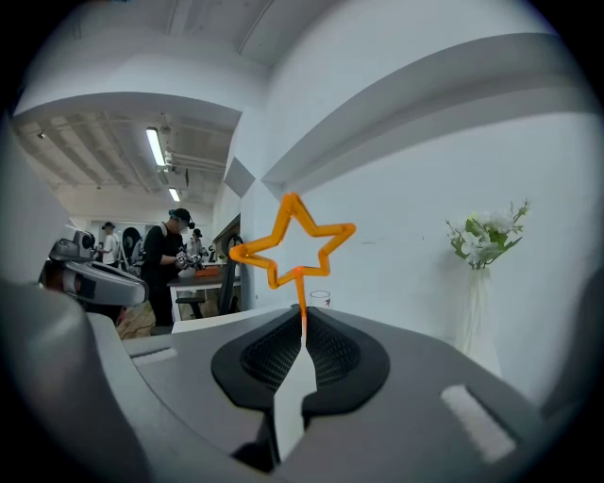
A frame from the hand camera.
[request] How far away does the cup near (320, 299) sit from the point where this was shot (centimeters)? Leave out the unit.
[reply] 48.8
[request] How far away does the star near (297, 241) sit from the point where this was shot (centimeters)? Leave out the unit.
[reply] 78.9
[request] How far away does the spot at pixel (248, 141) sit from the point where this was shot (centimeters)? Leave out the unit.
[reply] 82.4
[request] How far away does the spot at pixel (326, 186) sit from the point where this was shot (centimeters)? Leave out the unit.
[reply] 62.6
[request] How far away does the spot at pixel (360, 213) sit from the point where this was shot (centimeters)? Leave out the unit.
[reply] 48.9
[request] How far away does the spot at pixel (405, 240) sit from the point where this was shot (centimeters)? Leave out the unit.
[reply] 36.7
